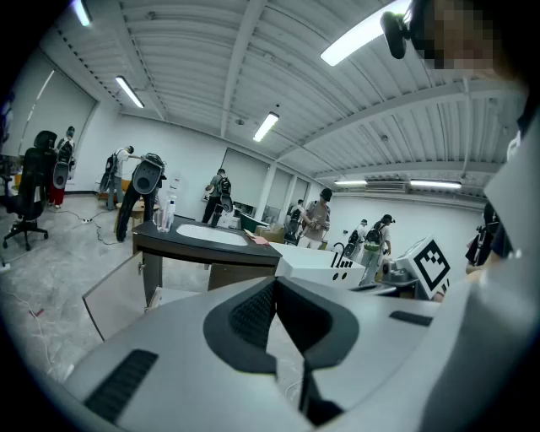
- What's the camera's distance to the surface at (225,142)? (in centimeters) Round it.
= 363
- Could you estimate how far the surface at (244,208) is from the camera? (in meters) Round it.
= 4.36
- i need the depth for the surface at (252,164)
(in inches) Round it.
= 166
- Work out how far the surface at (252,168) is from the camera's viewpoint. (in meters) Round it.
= 4.23
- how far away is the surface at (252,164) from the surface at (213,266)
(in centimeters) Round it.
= 415
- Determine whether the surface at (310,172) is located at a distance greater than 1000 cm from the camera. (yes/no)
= no
